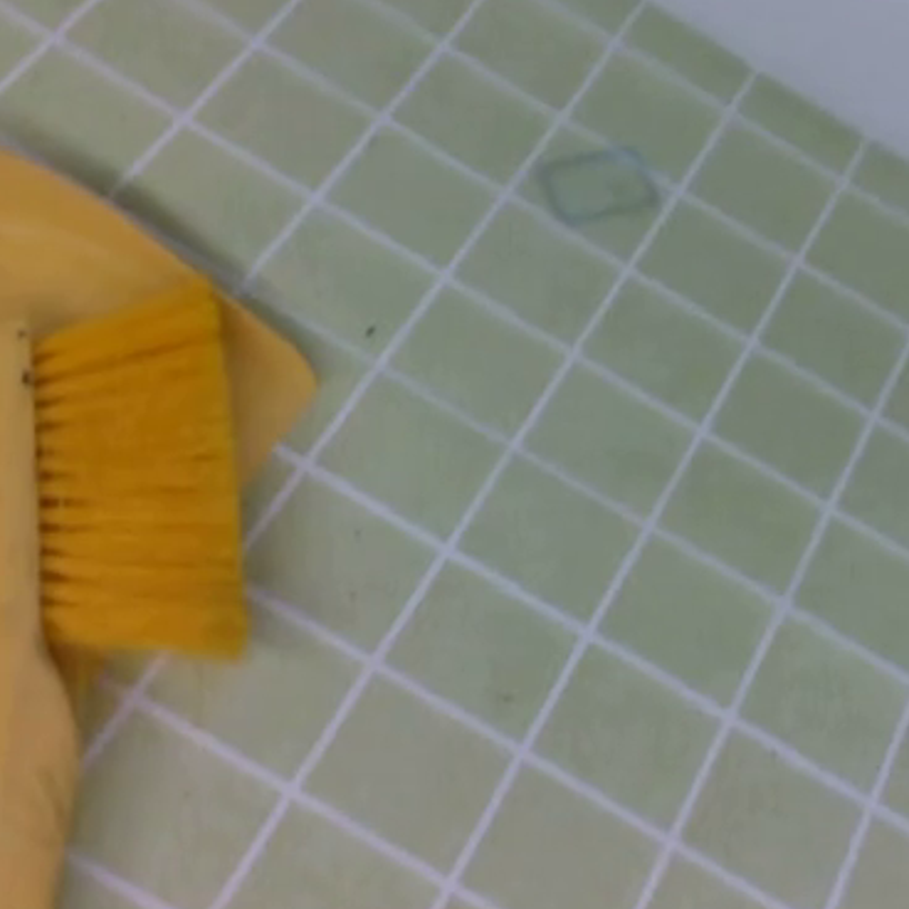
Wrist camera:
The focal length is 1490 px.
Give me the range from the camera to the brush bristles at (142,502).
0.426 meters
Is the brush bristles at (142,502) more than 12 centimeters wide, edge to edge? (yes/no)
no
